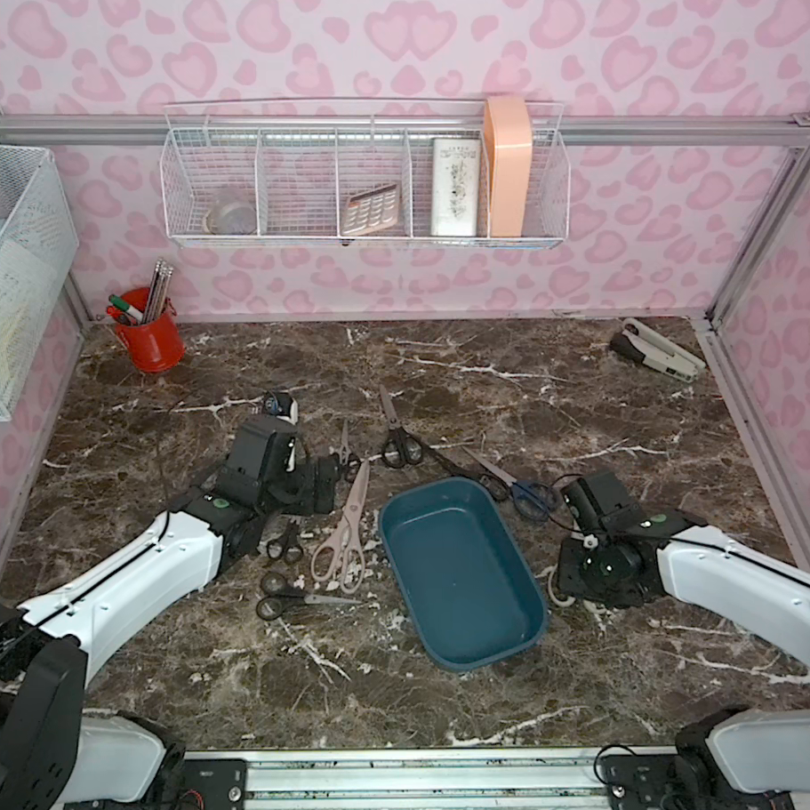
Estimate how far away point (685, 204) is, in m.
1.102
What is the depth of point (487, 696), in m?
0.821
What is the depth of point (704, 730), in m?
0.657
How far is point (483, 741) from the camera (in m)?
0.789
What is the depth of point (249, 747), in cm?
78.8
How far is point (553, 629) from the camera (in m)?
0.871
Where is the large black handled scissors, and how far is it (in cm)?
(401, 448), 104.7 cm
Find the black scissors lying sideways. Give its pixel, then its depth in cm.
(270, 605), 89.1 cm
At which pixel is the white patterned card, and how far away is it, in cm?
(455, 165), 93.5 cm
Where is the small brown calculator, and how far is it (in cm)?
(377, 207), 96.3 cm
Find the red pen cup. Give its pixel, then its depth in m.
(156, 343), 1.134 m
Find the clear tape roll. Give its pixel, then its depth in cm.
(227, 216), 94.7 cm
